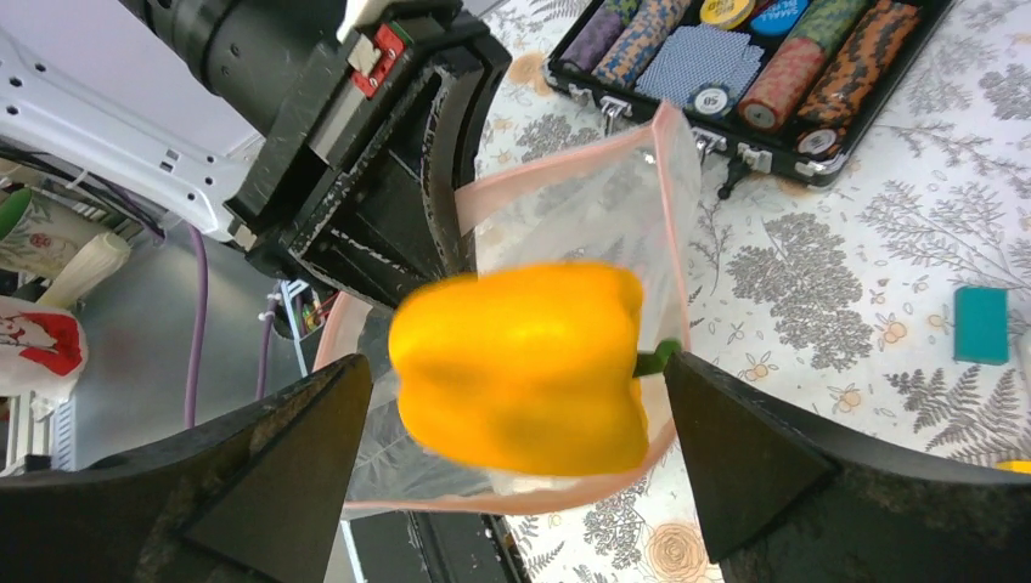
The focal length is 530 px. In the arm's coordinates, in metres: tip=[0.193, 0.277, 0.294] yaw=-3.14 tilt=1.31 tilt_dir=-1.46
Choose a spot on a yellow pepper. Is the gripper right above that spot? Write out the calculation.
Yellow pepper: at (513, 340)
Spot straight below the gripper: (517, 362)
Gap right in the picture ≈ 0.001 m
Gap up in the picture ≈ 0.005 m
Picture right, in the arm's axes = (cos(yaw), sin(yaw)) = (cos(-3.14), sin(-3.14)) = (-1.000, -0.002)
Picture up, in the arm's axes = (-sin(yaw), cos(yaw)) = (0.002, -1.000)
Move = gap right · picture right + gap up · picture up = 0.001 · (-1.000, -0.002) + 0.005 · (0.002, -1.000) = (-0.001, -0.005) m
Goal = tip + move = (0.193, 0.277) + (-0.001, -0.005) = (0.192, 0.272) m
Distance to move = √((-0.001)² + (-0.005)²) = 0.005 m
Lined up (within 0.02 m)? 0.005 < 0.02, so yes
